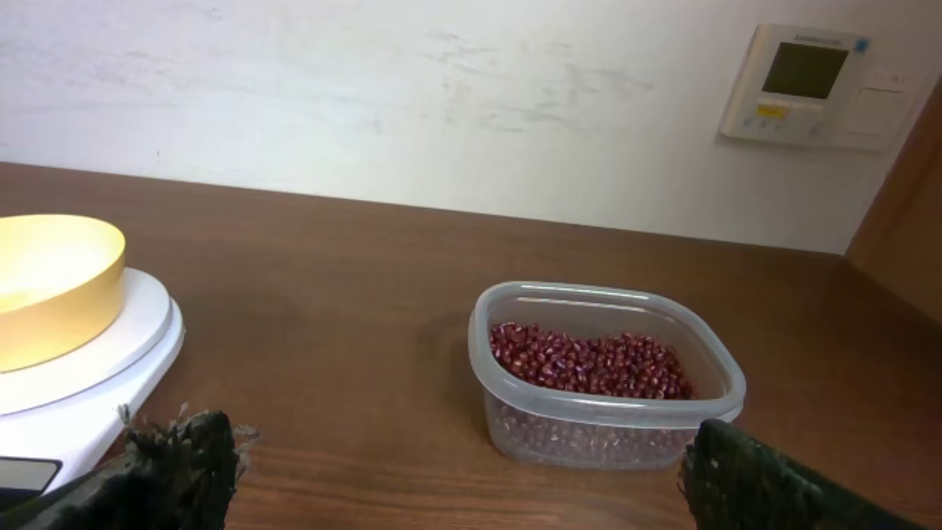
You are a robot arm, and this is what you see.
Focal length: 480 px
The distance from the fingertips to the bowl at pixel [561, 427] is 19 centimetres.
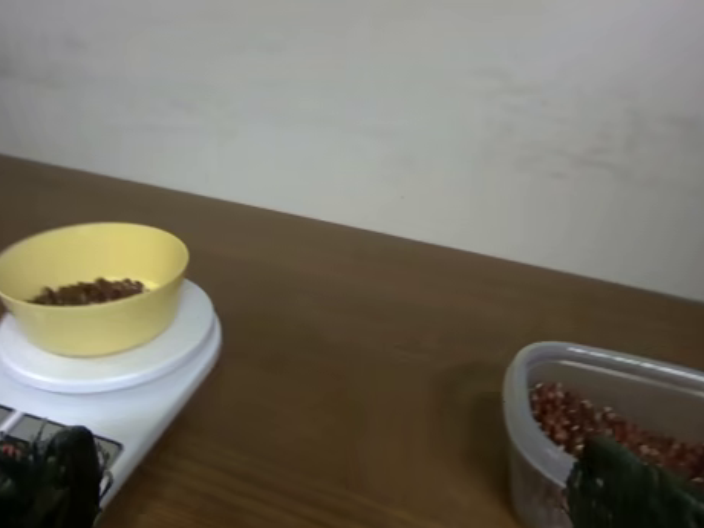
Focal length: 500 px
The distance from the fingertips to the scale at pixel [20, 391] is 29 centimetres.
